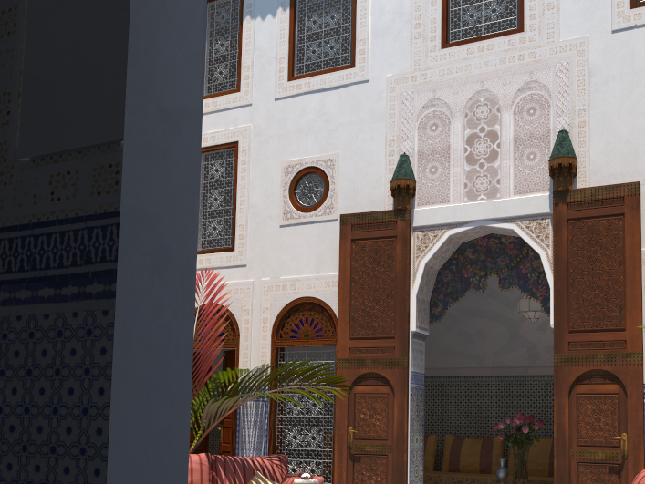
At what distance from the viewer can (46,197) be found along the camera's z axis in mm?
1285

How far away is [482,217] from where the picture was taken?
5.84 m

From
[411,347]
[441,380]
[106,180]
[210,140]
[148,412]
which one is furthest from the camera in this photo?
[441,380]

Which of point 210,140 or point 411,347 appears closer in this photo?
point 411,347

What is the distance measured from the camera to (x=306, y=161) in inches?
265

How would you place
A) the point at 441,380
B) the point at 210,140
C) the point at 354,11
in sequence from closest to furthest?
the point at 354,11 → the point at 210,140 → the point at 441,380

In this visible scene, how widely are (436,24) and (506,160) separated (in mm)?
1287

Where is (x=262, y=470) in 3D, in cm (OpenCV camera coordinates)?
(-42, 156, 535)

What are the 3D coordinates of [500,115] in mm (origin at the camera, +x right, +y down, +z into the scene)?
(1303, -918, 5959)

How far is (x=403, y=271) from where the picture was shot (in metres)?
6.00

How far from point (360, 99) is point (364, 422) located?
2.58 metres

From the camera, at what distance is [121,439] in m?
0.95

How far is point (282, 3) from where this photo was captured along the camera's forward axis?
23.6ft

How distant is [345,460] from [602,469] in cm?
188

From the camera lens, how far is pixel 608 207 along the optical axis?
211 inches

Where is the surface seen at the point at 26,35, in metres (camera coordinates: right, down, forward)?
(-0.48, -0.33, 1.37)

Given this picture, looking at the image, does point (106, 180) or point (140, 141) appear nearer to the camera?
point (140, 141)

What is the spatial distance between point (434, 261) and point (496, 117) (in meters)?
1.14

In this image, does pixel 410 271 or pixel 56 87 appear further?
pixel 410 271

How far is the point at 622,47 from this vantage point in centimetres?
562

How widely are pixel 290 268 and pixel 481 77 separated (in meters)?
2.10

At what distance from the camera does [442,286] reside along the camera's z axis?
20.3ft

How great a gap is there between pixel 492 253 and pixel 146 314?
5.25 metres
